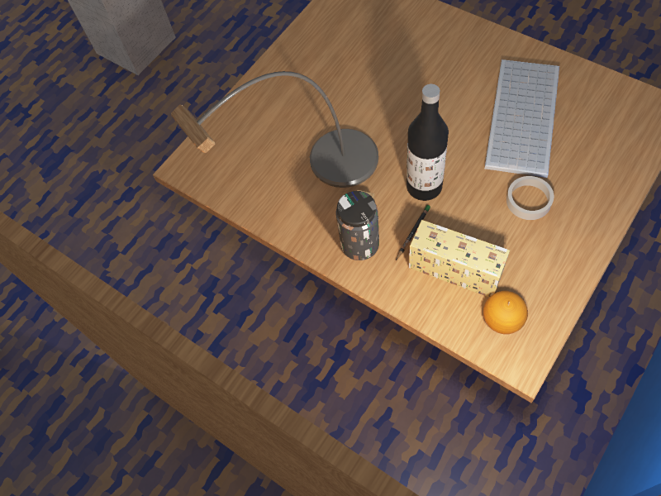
The point at (499, 87) vs the jar at (358, 225): is the first one nearer the camera? (Y/N) N
Relative to the camera, is the point at (595, 448) nearer than the bottle at (426, 148)? (Y/N) N
How far does the camera sit from the pencil at (413, 231)? Give it in metres. 1.37 m
Report the depth value at the point at (321, 166). Give it in metres. 1.45 m
